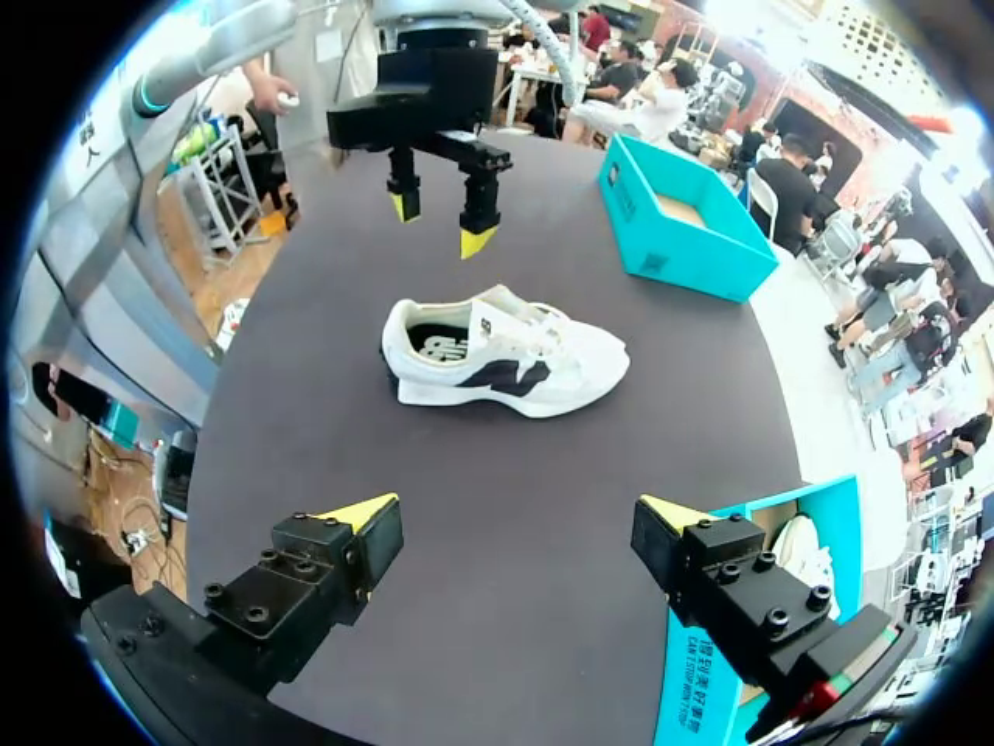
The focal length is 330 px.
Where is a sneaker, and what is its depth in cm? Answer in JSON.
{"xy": [497, 358], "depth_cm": 31.9}
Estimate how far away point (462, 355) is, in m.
0.37
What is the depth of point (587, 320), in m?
0.47
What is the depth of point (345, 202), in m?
0.53
